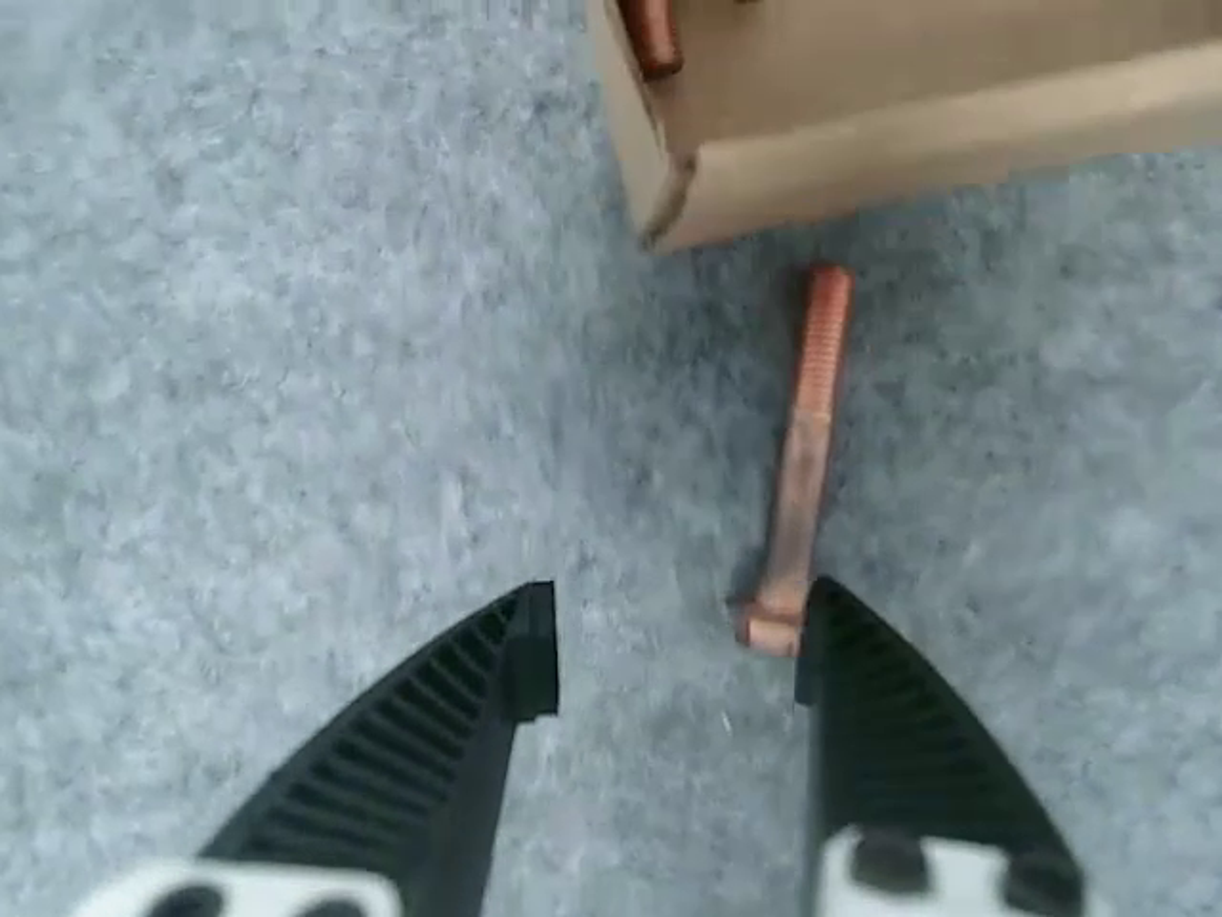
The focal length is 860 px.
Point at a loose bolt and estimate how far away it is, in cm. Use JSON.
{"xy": [806, 447], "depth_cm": 16.7}
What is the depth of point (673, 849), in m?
0.187
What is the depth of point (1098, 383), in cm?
17.5
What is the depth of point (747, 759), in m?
0.184
